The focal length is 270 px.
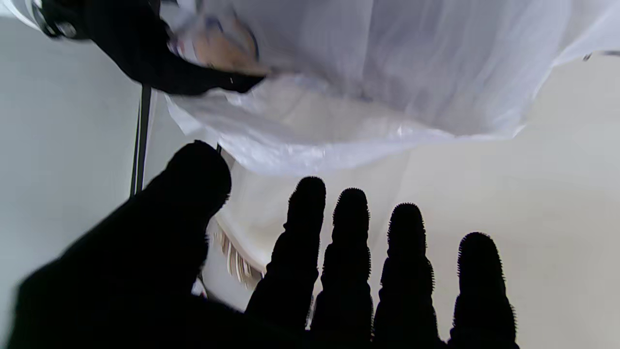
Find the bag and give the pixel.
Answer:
(339, 121)

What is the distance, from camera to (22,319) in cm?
4.4

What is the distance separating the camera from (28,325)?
44 millimetres
